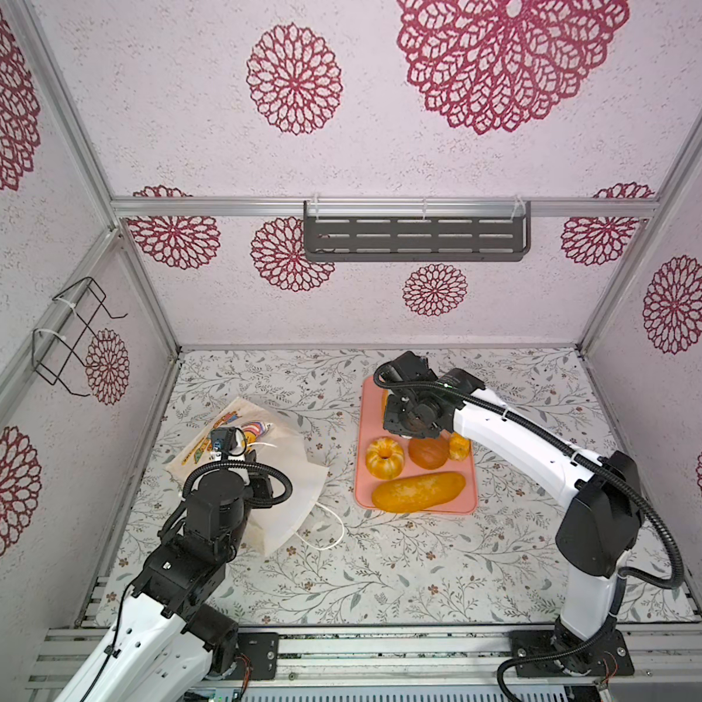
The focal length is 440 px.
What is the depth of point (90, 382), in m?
0.916
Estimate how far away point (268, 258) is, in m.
1.065
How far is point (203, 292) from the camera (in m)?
1.140
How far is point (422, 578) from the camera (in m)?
0.849
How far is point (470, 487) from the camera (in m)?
0.958
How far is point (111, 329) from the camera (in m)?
0.992
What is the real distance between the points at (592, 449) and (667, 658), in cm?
42.3
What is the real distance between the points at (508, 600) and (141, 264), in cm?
109.6
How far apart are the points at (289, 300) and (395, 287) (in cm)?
28.5
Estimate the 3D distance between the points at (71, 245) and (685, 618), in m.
1.361
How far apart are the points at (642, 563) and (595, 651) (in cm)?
32.3
